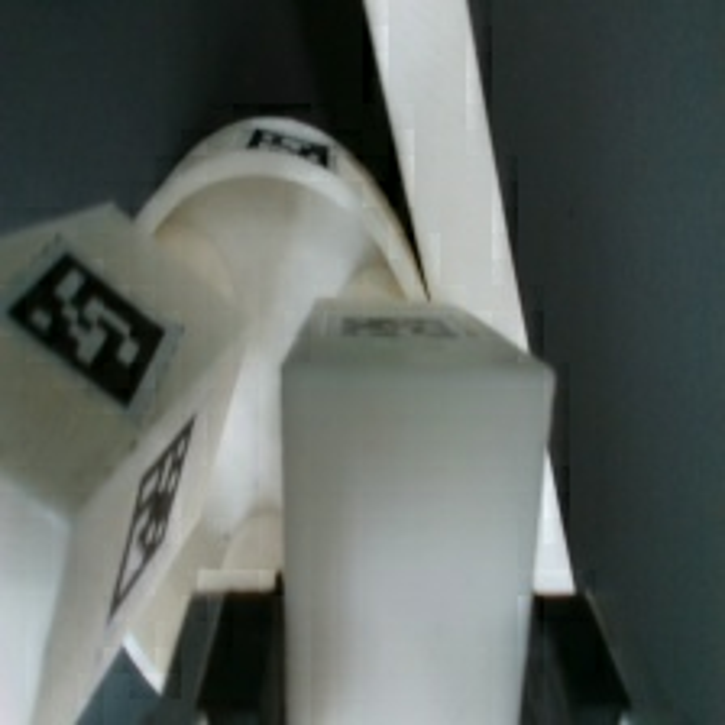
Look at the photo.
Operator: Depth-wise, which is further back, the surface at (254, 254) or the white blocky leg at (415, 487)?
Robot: The surface at (254, 254) is more distant.
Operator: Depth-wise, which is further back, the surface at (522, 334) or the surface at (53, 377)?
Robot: The surface at (522, 334) is more distant.
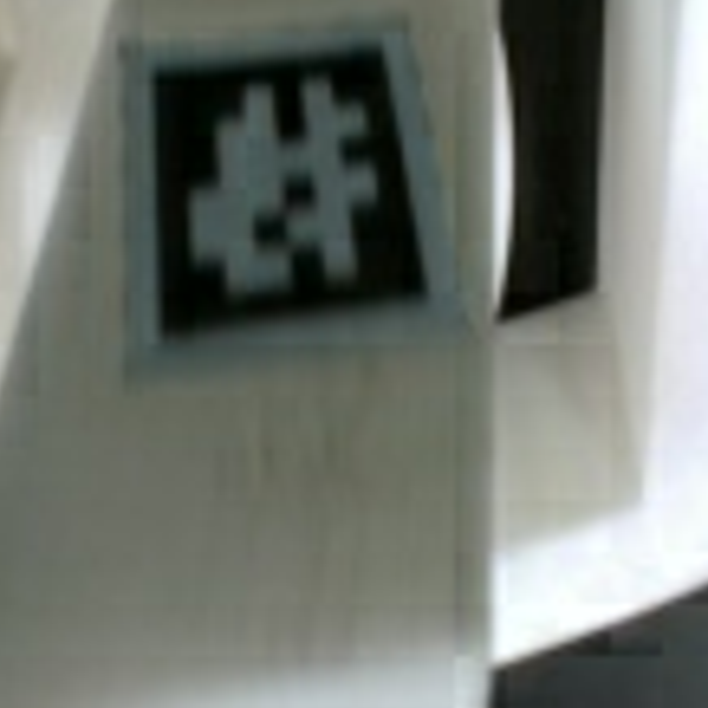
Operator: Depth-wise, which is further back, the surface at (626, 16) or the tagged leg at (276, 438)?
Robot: The surface at (626, 16) is more distant.
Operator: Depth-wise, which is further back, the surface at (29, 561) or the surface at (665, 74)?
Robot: The surface at (665, 74) is more distant.
